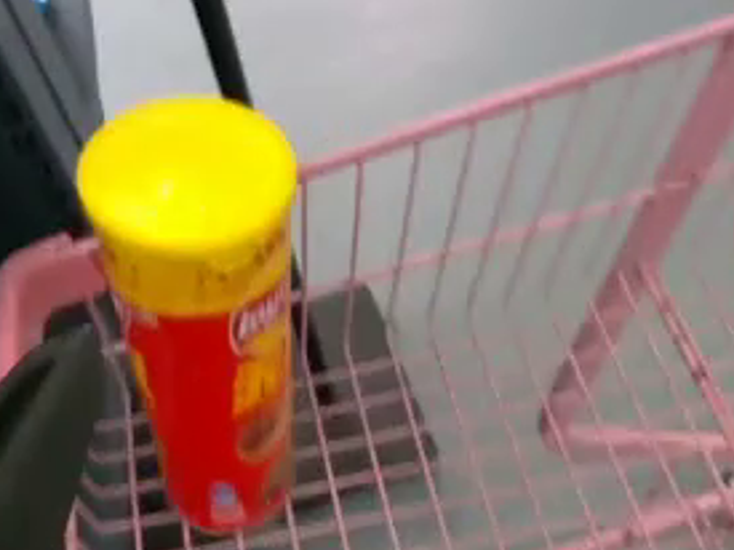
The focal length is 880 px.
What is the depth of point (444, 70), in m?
1.493
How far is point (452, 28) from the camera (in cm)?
154.1
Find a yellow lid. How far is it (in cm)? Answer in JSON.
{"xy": [190, 169], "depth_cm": 27.3}
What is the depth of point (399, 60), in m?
1.508
